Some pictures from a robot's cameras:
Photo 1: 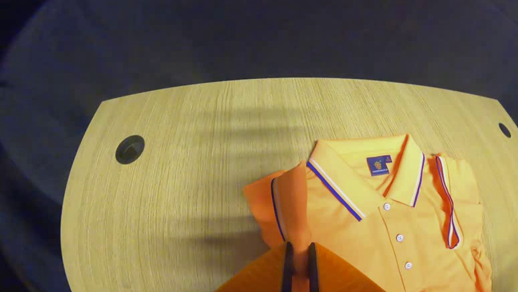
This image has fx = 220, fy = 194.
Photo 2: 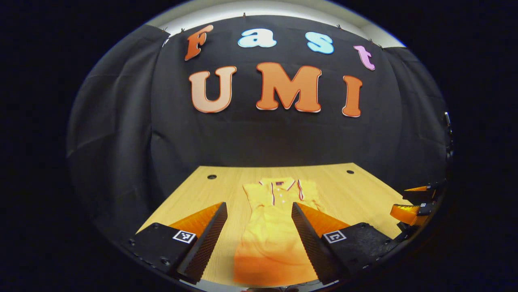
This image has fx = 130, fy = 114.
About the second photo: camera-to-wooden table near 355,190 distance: 0.485m
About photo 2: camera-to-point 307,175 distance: 0.696m
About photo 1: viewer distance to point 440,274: 0.147m
